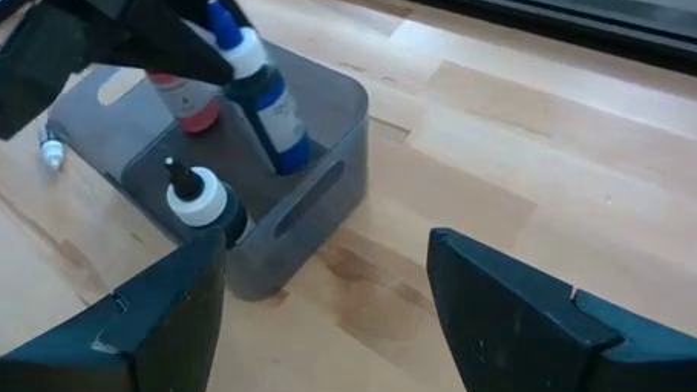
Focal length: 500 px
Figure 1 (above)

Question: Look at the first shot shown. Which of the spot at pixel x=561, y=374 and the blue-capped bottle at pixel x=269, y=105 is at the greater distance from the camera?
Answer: The blue-capped bottle at pixel x=269, y=105.

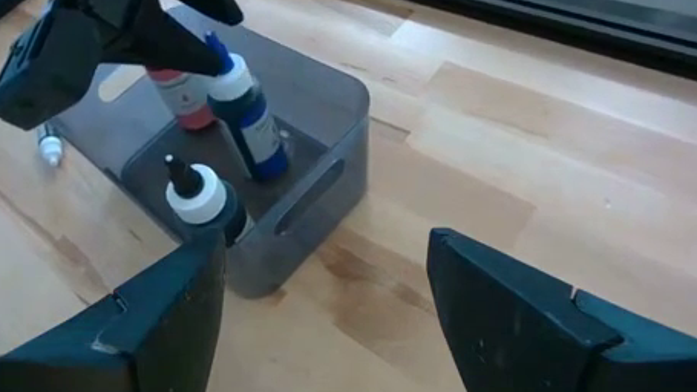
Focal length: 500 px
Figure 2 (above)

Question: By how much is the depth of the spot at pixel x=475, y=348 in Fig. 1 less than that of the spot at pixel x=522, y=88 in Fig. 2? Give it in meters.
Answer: 0.282 m.

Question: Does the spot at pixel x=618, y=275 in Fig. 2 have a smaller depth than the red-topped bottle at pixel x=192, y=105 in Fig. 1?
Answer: Yes.

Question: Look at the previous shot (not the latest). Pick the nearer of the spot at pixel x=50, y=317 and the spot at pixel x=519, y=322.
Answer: The spot at pixel x=519, y=322.

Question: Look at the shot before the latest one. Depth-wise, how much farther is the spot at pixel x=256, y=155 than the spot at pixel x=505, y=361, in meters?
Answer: Around 0.292 m.

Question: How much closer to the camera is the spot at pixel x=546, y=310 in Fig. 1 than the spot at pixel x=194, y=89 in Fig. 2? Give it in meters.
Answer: 0.286 m.

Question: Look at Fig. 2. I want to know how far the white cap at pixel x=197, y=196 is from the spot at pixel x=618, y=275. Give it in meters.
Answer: Around 0.230 m.

